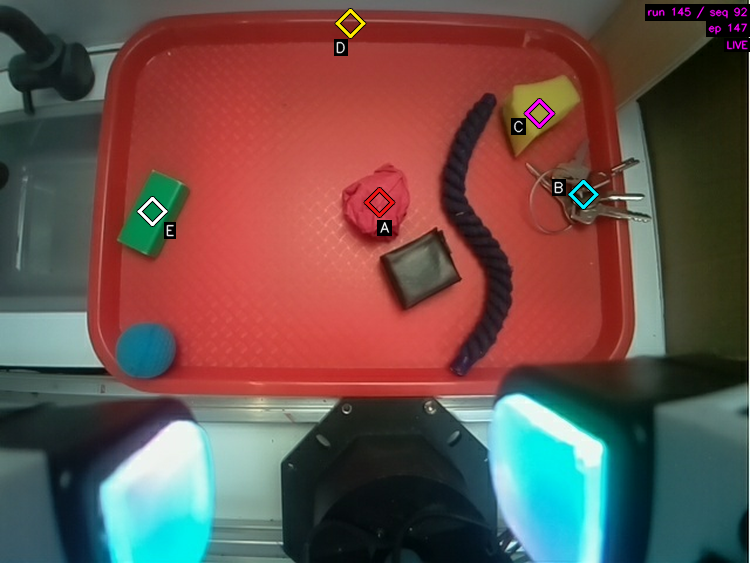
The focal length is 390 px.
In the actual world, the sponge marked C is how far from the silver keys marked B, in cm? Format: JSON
{"result_cm": 7.2}

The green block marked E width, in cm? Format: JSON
{"result_cm": 3.5}

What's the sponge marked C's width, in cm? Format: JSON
{"result_cm": 4.0}

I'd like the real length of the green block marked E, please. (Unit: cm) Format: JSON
{"result_cm": 6.1}

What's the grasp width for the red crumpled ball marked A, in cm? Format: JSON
{"result_cm": 4.9}

